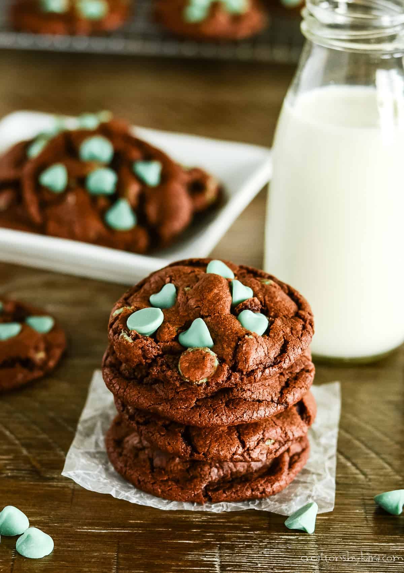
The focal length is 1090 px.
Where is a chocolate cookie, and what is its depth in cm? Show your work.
Pixel: (207, 397)
Edge pixels: (114, 395), (303, 395)
Size in pixels = 303 - 114 = 189 px
Physical size ≈ 6.3 cm
Distance from the camera = focal length * physical size / size in pixels = 1090 * 6.3 / 189 = 36.3 cm
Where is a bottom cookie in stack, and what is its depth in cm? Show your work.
Pixel: (211, 454)
Edge pixels: (109, 457), (309, 451)
Size in pixels = sqrt((309 - 109)^2 + (457 - 451)^2) = 200 px
Physical size ≈ 7.0 cm
Distance from the camera = focal length * physical size / size in pixels = 1090 * 7.0 / 200 = 38.1 cm
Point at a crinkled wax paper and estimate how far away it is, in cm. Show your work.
Pixel: (282, 503)
Edge pixels: (69, 452), (334, 464)
Size in pixels = sqrt((334 - 69)^2 + (464 - 452)^2) = 265 px
Physical size ≈ 9.8 cm
Distance from the camera = focal length * physical size / size in pixels = 1090 * 9.8 / 265 = 40.3 cm
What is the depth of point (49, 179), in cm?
52.4
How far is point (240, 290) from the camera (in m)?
0.384
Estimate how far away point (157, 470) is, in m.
0.386
